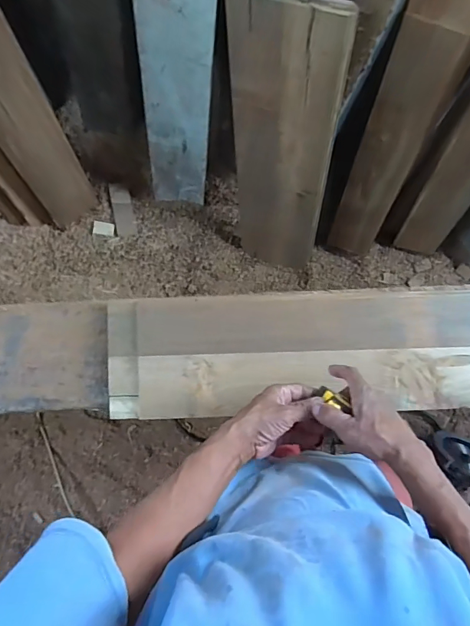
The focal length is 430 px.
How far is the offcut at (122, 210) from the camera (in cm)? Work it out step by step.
Edges: (116, 184), (127, 237)
Real size ≈ 13.9 cm
Apparent size = √((127 − 116)² + (237 − 184)²) = 54 px
Depth = focal length × real size / apparent size = 430 × 13.9 / 54 = 110.7 cm
